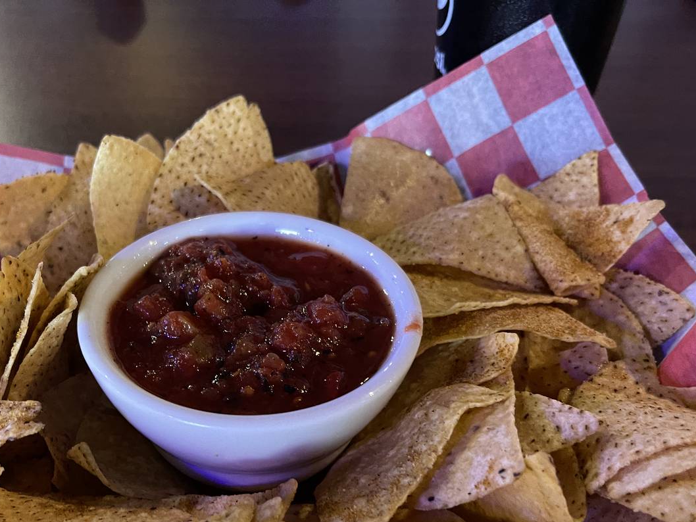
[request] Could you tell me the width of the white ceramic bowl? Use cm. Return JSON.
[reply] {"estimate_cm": 8.1}
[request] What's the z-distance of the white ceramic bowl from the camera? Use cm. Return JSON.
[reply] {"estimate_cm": 22.0}
